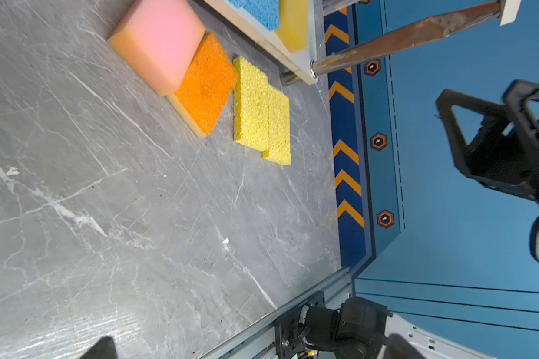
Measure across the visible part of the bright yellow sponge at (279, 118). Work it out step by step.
Physical span: about 12.6 cm
Endpoints: (275, 162), (282, 93)
Apparent span = sqrt((282 - 275)^2 + (162 - 93)^2) = 69 px
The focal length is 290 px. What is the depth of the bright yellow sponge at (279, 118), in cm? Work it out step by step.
Depth = focal length * physical span / apparent span = 290 * 12.6 / 69 = 53.0 cm
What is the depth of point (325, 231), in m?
0.703
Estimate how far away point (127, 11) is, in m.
0.302
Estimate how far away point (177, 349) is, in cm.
32.2
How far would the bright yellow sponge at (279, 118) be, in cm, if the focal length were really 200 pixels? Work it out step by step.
Depth = focal length * physical span / apparent span = 200 * 12.6 / 69 = 36.5 cm
